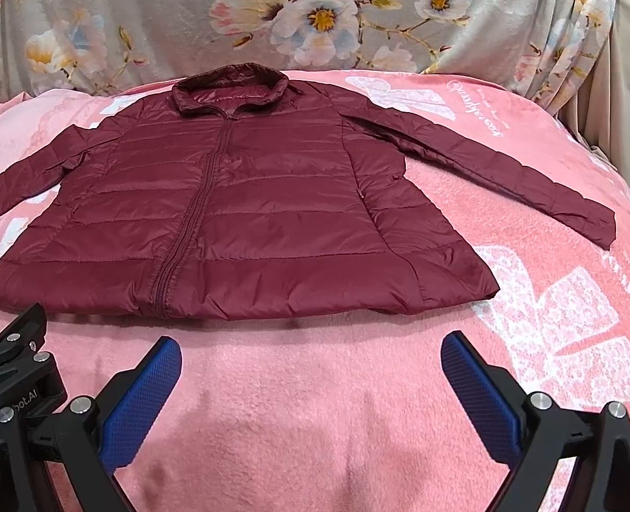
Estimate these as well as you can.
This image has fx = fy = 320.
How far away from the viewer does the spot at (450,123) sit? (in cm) 54.6 cm
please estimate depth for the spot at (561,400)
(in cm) 18.0 cm
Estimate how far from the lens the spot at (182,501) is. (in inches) 5.4 in
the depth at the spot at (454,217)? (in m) 0.335 m
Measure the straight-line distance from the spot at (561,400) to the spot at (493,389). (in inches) 8.0 in
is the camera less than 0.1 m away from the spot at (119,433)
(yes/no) yes
